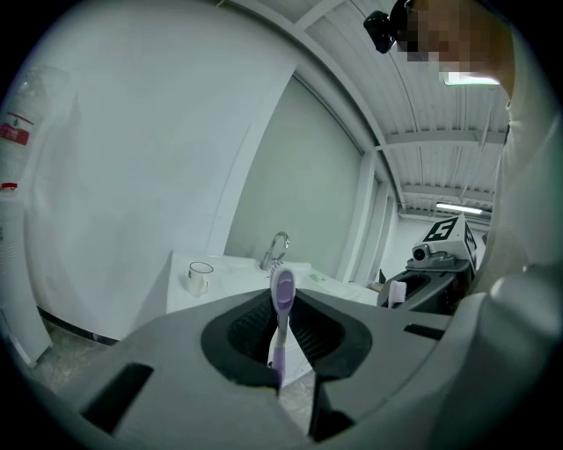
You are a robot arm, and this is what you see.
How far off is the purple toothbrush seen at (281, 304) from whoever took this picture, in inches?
3.5 in.
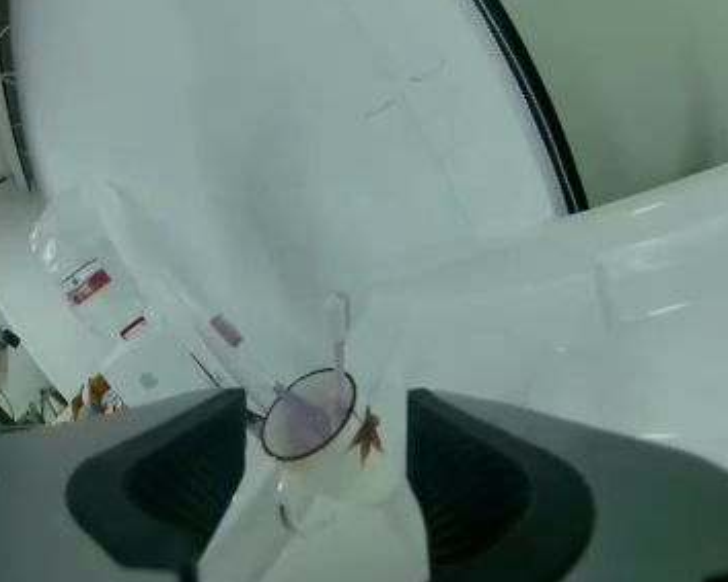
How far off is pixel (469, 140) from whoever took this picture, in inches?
11.7 in.
